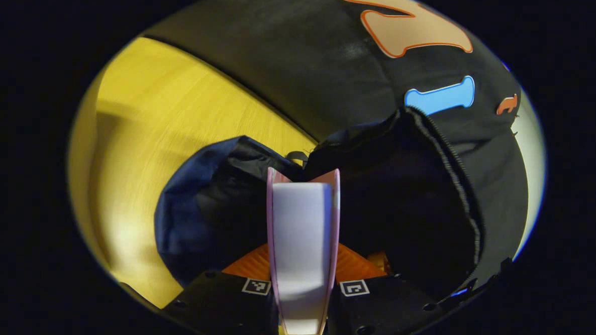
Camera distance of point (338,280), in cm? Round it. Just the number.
7
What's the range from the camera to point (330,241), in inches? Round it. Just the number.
3
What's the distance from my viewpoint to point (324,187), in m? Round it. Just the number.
0.08
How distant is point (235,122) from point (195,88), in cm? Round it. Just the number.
12
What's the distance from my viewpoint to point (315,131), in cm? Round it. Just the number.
49
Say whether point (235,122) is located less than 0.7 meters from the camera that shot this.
yes
